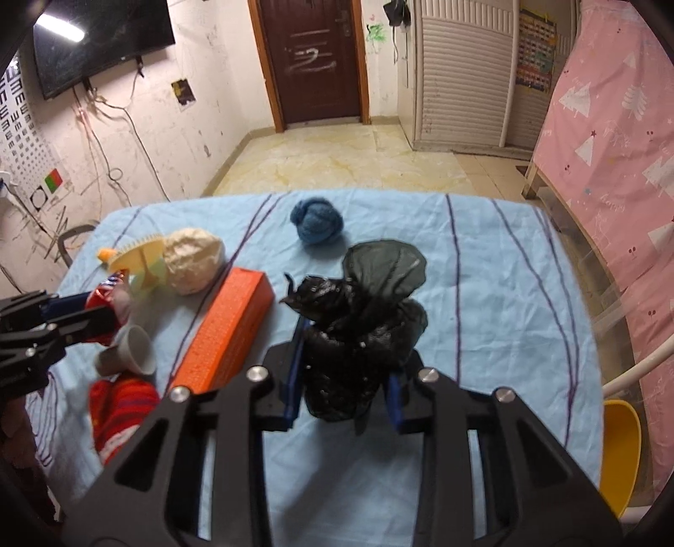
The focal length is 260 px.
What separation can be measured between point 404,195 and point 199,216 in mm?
198

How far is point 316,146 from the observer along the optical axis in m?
1.911

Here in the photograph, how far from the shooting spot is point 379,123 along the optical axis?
2.129m

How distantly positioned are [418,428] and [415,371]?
0.021 meters

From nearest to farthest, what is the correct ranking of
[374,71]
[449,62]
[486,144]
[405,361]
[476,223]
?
[405,361], [476,223], [449,62], [486,144], [374,71]

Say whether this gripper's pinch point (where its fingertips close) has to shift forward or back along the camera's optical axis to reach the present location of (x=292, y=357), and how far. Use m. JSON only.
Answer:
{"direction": "back", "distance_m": 0.040}

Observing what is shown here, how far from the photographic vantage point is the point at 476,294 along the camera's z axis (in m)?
0.149

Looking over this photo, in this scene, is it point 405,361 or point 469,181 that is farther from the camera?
point 469,181

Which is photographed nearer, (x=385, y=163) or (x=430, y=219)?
(x=430, y=219)

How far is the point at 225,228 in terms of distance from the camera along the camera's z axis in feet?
0.703

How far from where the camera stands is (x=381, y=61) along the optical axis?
5.452 feet

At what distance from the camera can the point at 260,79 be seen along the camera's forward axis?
5.870 feet

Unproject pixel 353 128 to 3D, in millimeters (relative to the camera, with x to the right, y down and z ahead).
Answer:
(105, -1211, 2082)

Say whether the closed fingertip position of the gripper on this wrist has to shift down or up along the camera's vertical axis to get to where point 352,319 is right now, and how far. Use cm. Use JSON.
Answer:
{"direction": "up", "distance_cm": 1.8}

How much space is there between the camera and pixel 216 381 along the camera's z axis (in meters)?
0.112

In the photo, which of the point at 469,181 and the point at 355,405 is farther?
the point at 469,181

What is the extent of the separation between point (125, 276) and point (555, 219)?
5.694ft

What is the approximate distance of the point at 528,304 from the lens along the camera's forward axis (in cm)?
13.7

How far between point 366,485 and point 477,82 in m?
1.992

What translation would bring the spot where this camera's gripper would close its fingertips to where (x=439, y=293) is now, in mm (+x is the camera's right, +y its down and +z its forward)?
(60, -19, 24)

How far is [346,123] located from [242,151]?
3.243ft

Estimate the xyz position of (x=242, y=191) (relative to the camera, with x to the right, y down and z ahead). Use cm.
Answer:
(-66.5, -49.6, 161.2)

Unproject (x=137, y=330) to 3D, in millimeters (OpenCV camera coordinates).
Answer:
(-139, 45, 133)

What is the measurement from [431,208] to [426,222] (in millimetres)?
19

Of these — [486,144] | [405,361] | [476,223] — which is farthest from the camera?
[486,144]

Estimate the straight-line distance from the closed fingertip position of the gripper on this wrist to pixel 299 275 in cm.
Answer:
6.1

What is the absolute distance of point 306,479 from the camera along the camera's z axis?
0.308 feet
